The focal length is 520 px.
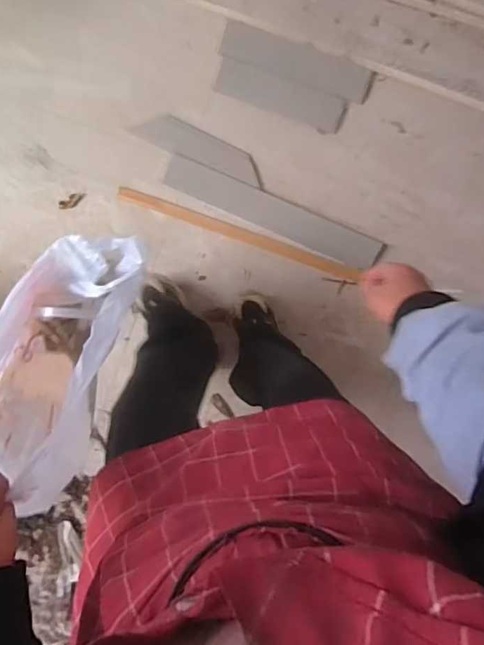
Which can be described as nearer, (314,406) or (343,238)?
(314,406)

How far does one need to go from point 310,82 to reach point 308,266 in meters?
0.396

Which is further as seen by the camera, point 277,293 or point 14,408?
point 277,293

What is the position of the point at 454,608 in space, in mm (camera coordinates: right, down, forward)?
(67, 89, 184)

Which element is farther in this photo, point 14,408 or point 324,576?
point 14,408

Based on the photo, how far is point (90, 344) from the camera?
61.9 centimetres

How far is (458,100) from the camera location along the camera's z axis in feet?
3.554

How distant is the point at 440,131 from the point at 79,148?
0.781 metres

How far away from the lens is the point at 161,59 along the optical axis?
101.4 centimetres

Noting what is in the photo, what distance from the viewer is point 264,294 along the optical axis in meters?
1.162

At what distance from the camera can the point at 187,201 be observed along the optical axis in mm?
1098

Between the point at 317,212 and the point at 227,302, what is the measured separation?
0.915 ft

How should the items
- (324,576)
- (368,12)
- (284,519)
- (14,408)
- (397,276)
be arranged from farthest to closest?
(368,12), (14,408), (397,276), (284,519), (324,576)

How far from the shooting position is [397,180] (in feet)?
3.710

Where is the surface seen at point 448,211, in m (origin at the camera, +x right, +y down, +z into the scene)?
(0.452, -0.250, 1.149)

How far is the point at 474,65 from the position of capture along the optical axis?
42.31 inches

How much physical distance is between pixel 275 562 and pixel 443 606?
0.205 ft

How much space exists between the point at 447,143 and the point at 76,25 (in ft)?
2.742

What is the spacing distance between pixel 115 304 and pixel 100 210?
48.1 centimetres

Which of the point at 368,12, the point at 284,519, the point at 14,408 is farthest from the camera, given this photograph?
the point at 368,12

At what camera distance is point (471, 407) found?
417 millimetres

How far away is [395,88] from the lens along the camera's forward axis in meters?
1.065

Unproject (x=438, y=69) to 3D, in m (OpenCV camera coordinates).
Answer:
(0.424, -0.548, 1.082)
